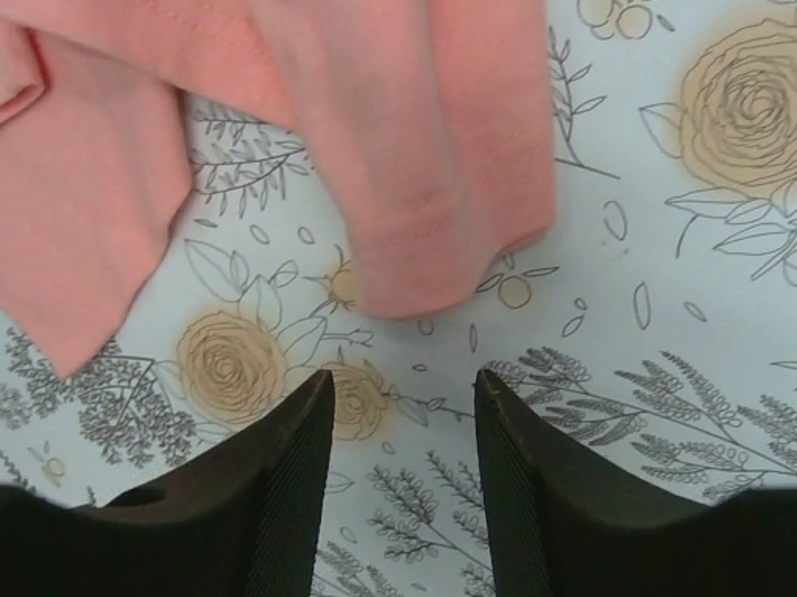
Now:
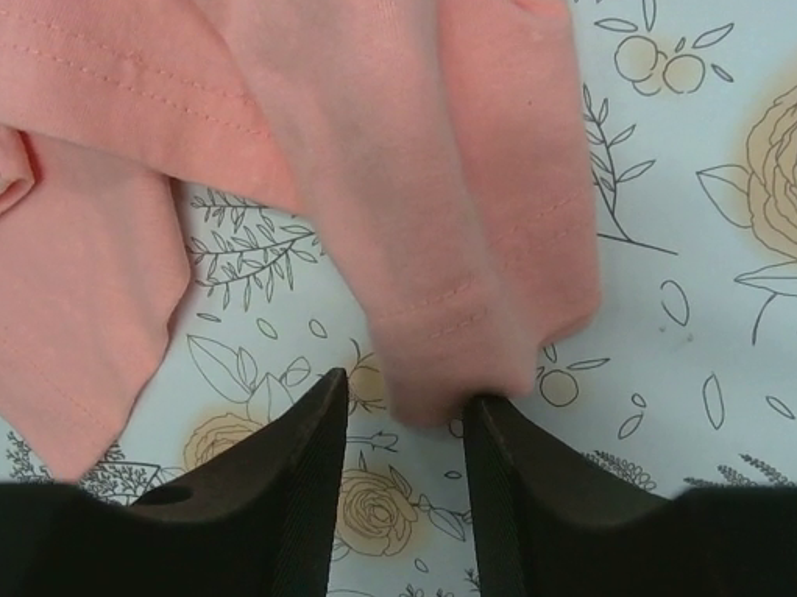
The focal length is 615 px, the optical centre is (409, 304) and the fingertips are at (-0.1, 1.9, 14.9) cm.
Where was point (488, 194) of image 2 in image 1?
[462, 120]
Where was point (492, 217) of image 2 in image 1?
[463, 141]
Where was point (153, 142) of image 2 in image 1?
[165, 55]
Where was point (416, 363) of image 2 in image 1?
[390, 269]
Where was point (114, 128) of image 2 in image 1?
[131, 39]
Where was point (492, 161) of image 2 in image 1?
[465, 91]
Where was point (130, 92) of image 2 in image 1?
[146, 7]
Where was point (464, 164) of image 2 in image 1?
[441, 93]
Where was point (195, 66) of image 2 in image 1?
out of view
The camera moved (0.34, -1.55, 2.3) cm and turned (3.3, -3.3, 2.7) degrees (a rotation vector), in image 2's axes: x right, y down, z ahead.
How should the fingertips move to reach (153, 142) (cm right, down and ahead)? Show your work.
Same point in image 1: (165, 55)
Lens distortion: small
Corrected for the turn = (165, 55) rotated by (-3.3, 3.3, -2.7) degrees = (200, 110)
Disparity in x = 200 − 153 = 47 px
Pixels from centre = 200 − 409 = -209 px
Depth = (focal length × move right − pixels from centre × move ahead) / disparity = (615 × 0.34 − (-209) × 2.3) / 47 = (209.1 − (-480.7)) / 47 = 689.8 / 47 = 14.7 cm
Right of the camera = (x − centre x) × depth / focal length = (153 − 409) × 14.7 / 615 = -6.1 cm
Down from the camera = (y − centre y) × depth / focal length = (142 − 304) × 14.7 / 615 = -3.9 cm
Offset = (right, down, depth) − fingertips = (-6.1, -3.9, 14.7) − (-0.1, 1.9, 14.9) = (-6.0, -5.8, -0.2) cm
Would the fingertips close on that exact spot? no
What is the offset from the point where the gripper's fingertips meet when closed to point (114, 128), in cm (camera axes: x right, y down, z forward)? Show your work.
Same point in image 1: (131, 39)
Lens distortion: small
Corrected for the turn = (131, 39) rotated by (-3.3, 3.3, -2.7) degrees = (167, 98)
Disparity in x = 167 − 114 = 53 px
Pixels from centre = 167 − 409 = -242 px
Depth = (focal length × move right − pixels from centre × move ahead) / disparity = (615 × 0.34 − (-242) × 2.3) / 53 = (209.1 − (-556.6)) / 53 = 765.7 / 53 = 14.4 cm
Right of the camera = (x − centre x) × depth / focal length = (114 − 409) × 14.4 / 615 = -6.9 cm
Down from the camera = (y − centre y) × depth / focal length = (128 − 304) × 14.4 / 615 = -4.1 cm
Offset = (right, down, depth) − fingertips = (-6.9, -4.1, 14.4) − (-0.1, 1.9, 14.9) = (-6.8, -6.0, -0.5) cm
Would the fingertips close on that exact spot? no
